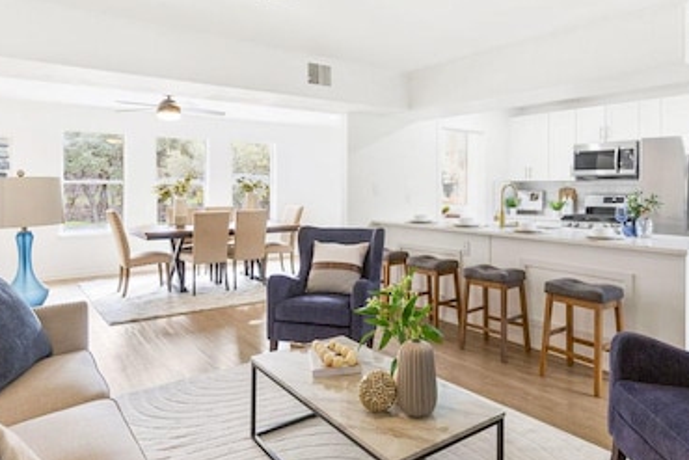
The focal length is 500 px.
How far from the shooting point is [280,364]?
98.0 inches

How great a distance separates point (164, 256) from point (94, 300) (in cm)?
82

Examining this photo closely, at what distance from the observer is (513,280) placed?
3597 mm

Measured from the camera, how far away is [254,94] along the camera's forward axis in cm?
425

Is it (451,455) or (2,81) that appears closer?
(451,455)

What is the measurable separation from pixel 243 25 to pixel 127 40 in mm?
799

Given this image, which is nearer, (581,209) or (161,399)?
(161,399)

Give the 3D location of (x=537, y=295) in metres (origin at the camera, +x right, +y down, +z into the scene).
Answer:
(1.51, 0.49, 3.84)

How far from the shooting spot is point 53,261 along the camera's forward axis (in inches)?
273

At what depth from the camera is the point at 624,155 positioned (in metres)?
5.14

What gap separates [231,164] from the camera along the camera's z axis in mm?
7994

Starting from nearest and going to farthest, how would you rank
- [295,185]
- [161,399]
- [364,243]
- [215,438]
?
1. [215,438]
2. [161,399]
3. [364,243]
4. [295,185]

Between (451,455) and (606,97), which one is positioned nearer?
(451,455)

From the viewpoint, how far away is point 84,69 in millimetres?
3500

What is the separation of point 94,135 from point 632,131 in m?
6.82

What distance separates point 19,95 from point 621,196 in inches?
284

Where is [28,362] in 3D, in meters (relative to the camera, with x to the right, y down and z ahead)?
(-1.28, 0.53, 2.26)

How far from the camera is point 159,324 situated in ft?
15.6

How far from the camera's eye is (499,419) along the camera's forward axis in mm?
1886

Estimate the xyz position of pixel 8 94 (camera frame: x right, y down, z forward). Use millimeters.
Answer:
(-3960, -1656, 6251)

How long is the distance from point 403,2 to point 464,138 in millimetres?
3520

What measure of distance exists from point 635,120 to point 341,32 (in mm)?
3513

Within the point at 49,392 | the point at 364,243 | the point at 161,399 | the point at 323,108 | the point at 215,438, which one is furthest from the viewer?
the point at 323,108
